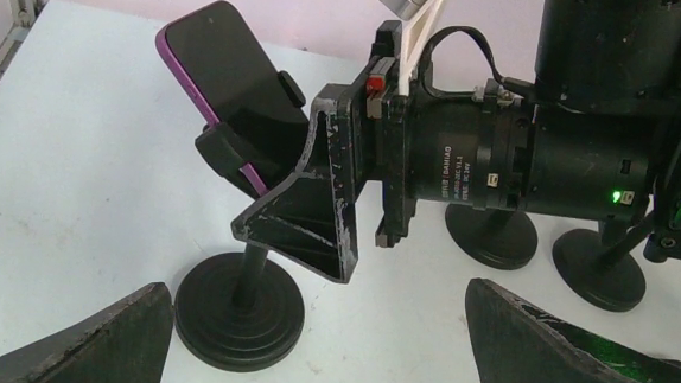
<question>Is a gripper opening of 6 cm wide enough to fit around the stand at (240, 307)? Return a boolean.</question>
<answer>False</answer>
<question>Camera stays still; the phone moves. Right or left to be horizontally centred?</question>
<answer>right</answer>
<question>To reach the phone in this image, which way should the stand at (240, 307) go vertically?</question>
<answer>up</answer>
